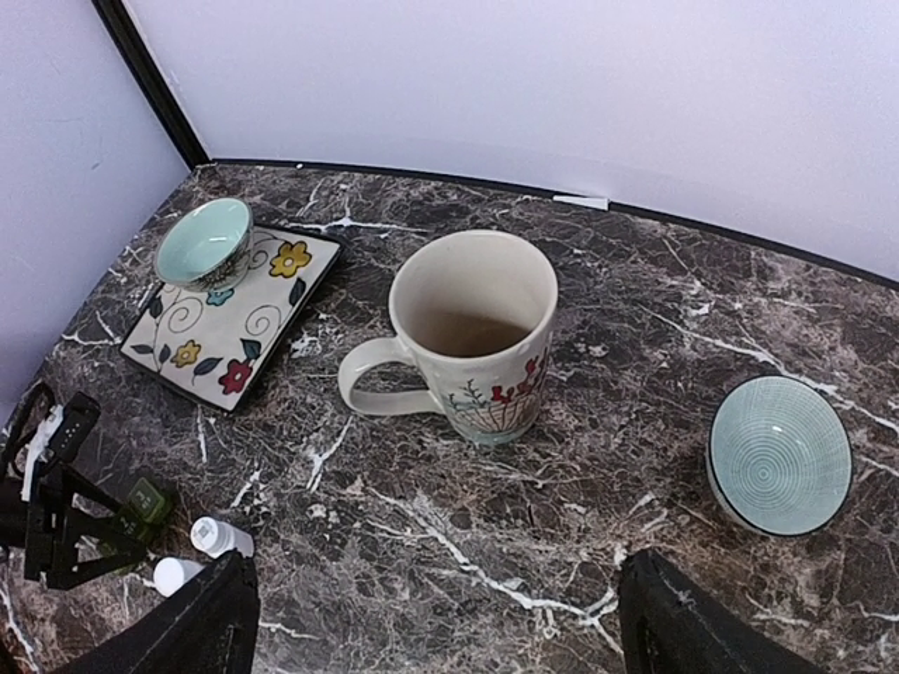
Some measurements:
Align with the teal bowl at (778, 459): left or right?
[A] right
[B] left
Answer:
A
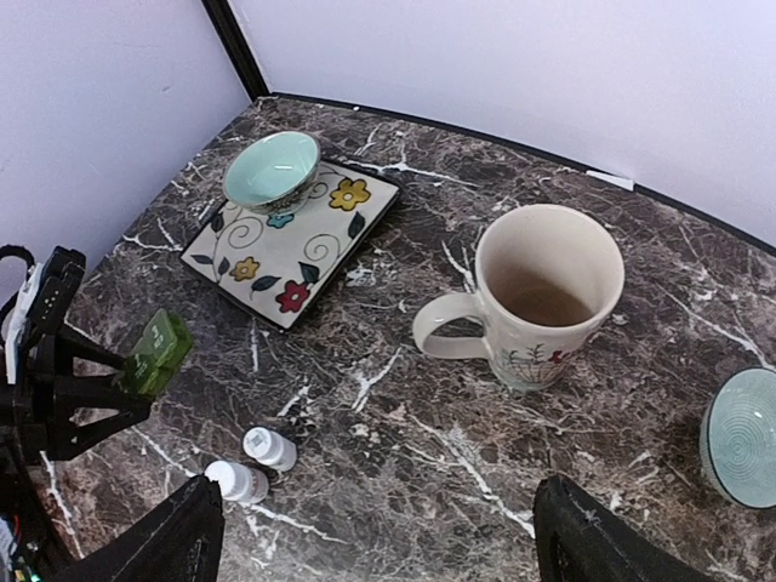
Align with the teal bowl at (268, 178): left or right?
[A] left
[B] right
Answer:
A
